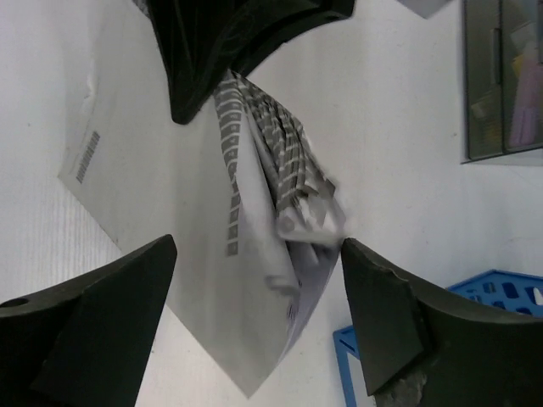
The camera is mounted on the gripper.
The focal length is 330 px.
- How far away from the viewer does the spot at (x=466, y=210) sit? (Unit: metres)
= 0.446
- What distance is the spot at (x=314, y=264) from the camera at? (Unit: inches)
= 5.9
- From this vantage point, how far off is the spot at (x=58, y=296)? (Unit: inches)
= 3.2
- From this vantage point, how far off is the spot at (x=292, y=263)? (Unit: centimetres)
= 15.2
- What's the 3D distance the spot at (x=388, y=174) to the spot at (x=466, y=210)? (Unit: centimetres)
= 13.1
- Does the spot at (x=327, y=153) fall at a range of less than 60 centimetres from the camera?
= Yep.
